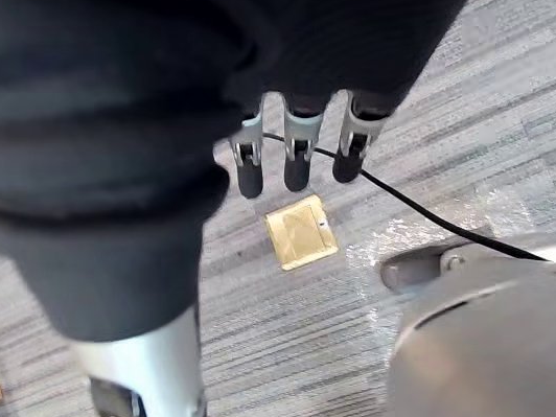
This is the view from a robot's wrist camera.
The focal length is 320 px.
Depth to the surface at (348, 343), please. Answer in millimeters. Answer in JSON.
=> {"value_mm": 534}
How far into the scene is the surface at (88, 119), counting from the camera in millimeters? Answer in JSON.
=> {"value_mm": 40}
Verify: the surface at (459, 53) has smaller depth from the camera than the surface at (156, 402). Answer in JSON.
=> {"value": false}
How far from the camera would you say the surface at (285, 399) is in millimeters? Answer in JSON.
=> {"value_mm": 550}
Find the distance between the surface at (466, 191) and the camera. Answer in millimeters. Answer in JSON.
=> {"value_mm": 511}
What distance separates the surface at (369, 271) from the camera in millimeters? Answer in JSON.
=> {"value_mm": 542}
